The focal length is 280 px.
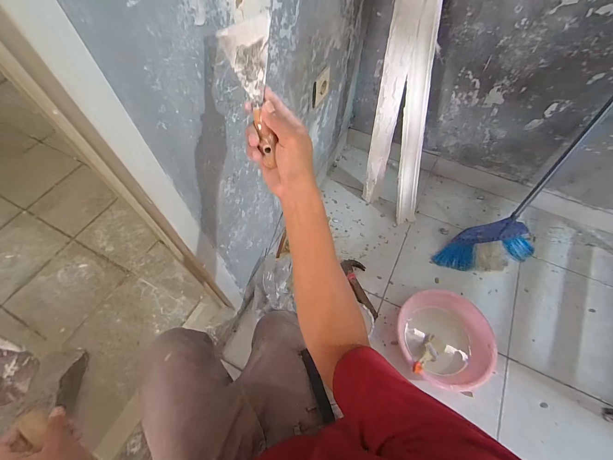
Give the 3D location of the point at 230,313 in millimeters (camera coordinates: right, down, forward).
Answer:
(-240, 264, 894)

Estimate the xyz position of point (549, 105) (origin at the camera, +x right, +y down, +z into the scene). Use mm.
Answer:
(737, -378, 858)

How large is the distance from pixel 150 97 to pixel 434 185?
3.687 feet

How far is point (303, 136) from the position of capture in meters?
0.355

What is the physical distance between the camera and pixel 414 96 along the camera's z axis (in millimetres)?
843

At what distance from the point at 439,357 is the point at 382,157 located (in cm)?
67.4

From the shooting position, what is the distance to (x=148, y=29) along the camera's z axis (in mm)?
303

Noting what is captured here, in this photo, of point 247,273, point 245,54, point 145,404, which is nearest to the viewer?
point 245,54

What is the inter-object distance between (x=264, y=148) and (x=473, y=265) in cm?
94.8

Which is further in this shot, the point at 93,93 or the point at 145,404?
the point at 145,404

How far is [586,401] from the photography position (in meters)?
0.763

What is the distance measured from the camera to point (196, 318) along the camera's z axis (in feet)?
3.115

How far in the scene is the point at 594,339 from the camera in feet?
2.952

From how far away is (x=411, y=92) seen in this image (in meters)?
0.836

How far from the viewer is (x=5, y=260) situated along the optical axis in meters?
1.062

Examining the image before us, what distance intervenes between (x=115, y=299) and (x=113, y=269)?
124mm

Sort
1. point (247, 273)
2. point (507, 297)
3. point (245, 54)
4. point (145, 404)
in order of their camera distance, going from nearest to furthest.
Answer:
point (245, 54)
point (145, 404)
point (247, 273)
point (507, 297)

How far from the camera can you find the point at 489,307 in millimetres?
958

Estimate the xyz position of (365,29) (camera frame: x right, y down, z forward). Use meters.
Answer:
(0.192, -0.651, 0.919)

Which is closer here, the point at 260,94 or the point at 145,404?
the point at 260,94

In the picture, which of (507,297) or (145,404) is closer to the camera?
(145,404)

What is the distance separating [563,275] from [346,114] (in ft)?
3.231

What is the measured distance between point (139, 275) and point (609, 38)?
4.982 feet
